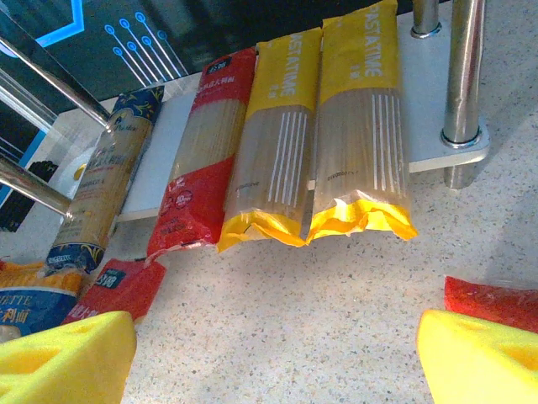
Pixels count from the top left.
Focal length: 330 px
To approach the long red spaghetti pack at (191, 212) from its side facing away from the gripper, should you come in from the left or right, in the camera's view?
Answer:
left
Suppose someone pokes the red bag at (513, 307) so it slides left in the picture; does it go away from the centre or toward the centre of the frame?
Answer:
toward the centre
